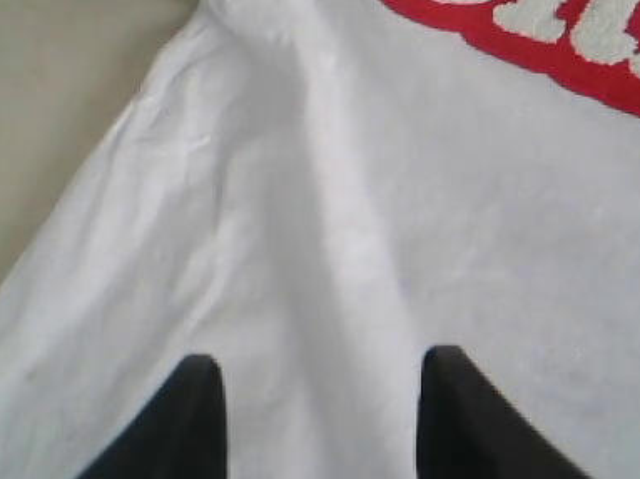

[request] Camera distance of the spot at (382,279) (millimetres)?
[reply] 293
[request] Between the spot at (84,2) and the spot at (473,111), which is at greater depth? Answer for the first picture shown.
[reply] spot at (84,2)
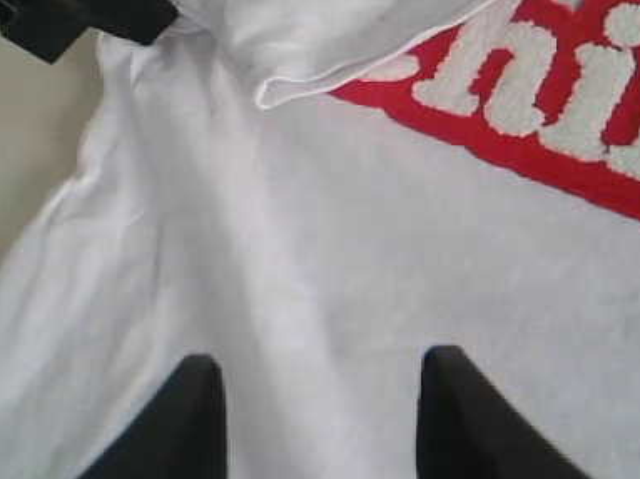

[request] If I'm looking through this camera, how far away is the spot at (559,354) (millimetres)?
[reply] 275
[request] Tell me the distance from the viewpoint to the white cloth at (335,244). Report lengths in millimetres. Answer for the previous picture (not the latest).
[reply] 303
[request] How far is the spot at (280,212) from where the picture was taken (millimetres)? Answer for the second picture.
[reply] 322
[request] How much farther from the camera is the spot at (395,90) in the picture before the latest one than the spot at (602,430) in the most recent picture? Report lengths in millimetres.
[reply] 47
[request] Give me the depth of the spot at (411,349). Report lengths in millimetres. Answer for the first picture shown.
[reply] 284
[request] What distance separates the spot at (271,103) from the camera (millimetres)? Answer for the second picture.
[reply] 326
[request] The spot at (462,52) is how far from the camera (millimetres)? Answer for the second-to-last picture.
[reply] 305
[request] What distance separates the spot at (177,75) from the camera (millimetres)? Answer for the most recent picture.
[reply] 352
